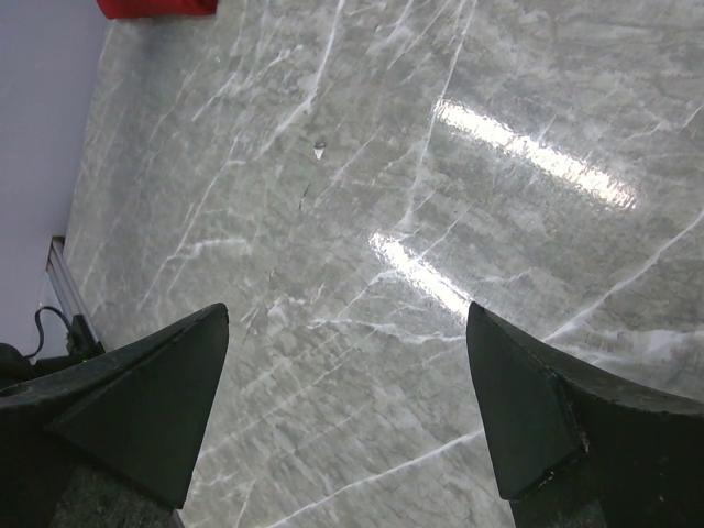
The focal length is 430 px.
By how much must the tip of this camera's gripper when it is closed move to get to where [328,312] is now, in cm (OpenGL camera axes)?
(-1.7, -1.8, -15.8)

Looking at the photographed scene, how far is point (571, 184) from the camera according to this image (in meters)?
0.201

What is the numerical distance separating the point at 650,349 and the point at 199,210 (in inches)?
15.09

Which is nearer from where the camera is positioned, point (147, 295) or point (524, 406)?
point (524, 406)

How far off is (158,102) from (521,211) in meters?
0.439

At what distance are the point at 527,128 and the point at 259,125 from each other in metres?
0.228

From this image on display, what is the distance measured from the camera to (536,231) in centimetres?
21.2

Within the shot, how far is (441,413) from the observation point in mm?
247

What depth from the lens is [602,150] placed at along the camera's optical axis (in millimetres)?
192

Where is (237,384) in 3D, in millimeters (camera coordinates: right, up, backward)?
(-109, -109, -383)

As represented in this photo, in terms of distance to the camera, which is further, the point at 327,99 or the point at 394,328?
the point at 327,99

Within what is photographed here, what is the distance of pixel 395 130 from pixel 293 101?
0.106 m

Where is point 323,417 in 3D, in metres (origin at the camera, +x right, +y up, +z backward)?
(-0.026, -0.112, -0.310)

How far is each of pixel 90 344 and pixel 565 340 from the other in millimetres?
644

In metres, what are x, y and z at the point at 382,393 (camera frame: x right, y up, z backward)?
(0.014, -0.084, -0.276)

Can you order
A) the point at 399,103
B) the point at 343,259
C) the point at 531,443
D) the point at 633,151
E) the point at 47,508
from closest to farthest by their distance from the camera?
the point at 47,508, the point at 531,443, the point at 633,151, the point at 399,103, the point at 343,259

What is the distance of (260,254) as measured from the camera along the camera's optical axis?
1.181ft

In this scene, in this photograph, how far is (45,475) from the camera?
6.5cm

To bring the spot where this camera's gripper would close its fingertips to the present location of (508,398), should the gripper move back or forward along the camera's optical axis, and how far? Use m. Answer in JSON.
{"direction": "back", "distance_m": 0.044}

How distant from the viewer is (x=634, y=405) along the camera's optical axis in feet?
0.211

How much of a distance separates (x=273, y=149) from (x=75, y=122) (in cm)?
52.3

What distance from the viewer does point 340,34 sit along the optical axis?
29.9 centimetres

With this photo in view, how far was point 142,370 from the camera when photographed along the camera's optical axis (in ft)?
0.302

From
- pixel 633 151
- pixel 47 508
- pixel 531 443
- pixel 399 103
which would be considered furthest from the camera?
pixel 399 103

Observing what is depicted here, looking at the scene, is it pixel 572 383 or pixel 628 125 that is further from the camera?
pixel 628 125

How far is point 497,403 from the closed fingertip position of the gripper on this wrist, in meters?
0.058

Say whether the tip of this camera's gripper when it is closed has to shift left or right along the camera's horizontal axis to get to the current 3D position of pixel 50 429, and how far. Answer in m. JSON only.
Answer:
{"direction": "left", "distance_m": 0.042}
